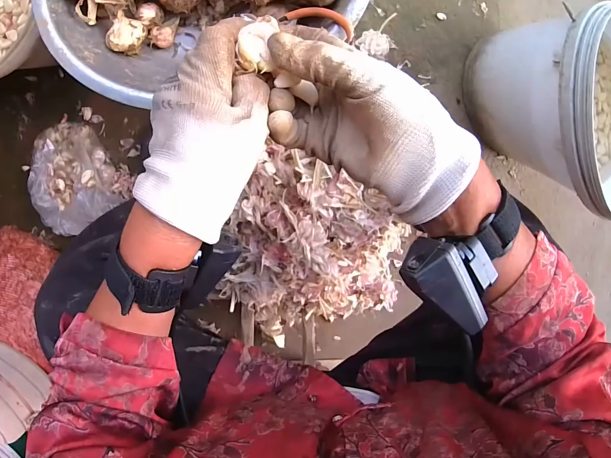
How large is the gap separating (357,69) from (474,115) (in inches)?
23.18

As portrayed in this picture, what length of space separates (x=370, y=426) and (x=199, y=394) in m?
0.188

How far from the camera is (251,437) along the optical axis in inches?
8.96

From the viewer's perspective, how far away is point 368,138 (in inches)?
7.89

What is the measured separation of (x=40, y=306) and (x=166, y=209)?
0.609 ft

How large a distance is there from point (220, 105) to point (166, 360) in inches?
7.49

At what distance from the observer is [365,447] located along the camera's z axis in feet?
0.682

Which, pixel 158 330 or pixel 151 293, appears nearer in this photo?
pixel 151 293

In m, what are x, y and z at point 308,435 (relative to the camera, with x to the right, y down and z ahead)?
(0.007, 0.146, 0.224)

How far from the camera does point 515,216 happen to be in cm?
20.2

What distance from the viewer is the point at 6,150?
58.8 cm

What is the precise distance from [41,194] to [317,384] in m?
0.654

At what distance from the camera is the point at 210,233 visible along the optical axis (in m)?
0.223

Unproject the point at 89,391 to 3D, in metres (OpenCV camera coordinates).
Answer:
(-0.150, 0.118, 0.202)

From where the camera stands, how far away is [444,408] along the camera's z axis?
245mm

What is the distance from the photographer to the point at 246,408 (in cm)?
26.6

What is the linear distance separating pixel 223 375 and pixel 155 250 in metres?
0.211

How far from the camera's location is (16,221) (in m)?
0.657

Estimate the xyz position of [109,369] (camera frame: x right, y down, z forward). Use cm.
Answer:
(-13.6, 10.2, 21.3)
